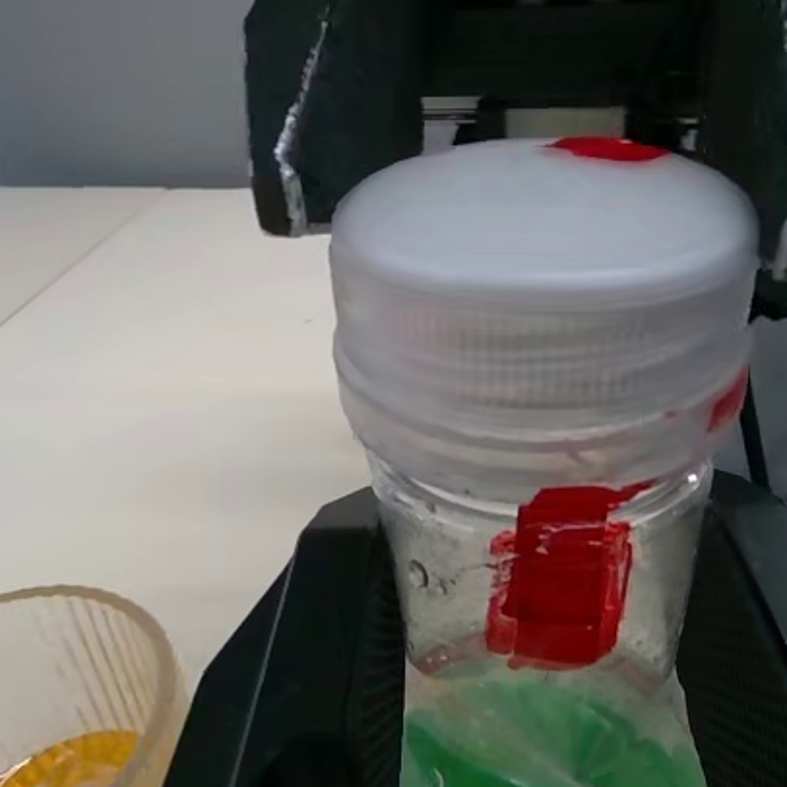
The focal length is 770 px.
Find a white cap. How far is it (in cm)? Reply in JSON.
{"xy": [543, 293], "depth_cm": 5.2}
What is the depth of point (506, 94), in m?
0.114
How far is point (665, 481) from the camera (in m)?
0.064
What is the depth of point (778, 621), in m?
0.061
